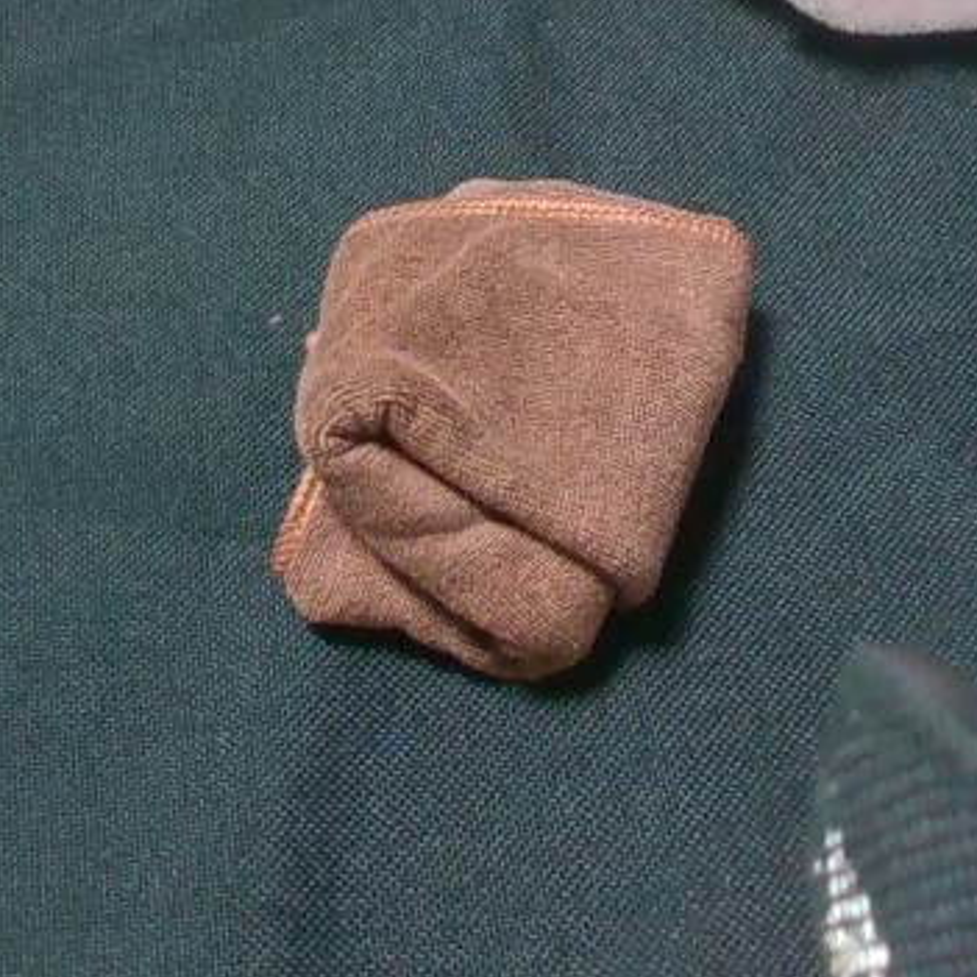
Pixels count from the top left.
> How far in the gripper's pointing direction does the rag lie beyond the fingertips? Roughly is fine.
Close to 22 cm.
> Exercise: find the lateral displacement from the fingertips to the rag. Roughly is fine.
Just about 5 cm to the right.
